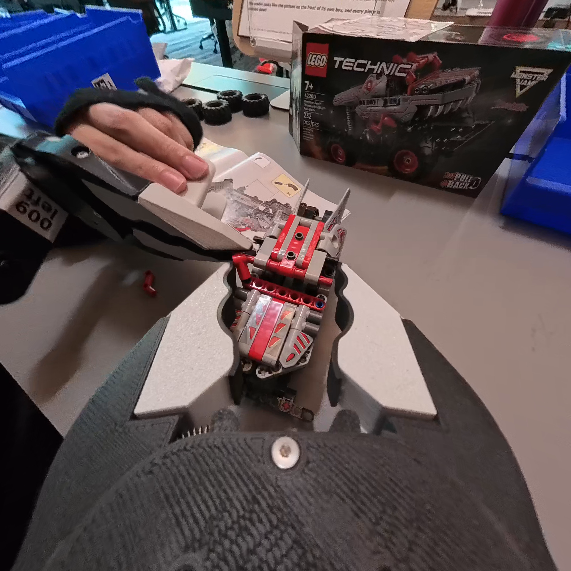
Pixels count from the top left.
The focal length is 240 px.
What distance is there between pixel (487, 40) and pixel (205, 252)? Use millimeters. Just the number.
335

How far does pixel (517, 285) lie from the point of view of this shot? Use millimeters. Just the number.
235

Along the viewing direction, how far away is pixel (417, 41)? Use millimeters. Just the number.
241

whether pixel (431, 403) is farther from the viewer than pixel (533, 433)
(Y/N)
N

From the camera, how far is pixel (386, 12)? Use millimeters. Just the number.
325

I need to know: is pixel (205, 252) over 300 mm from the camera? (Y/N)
N

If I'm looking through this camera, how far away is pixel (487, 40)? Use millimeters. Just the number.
231

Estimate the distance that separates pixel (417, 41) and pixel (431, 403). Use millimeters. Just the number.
342

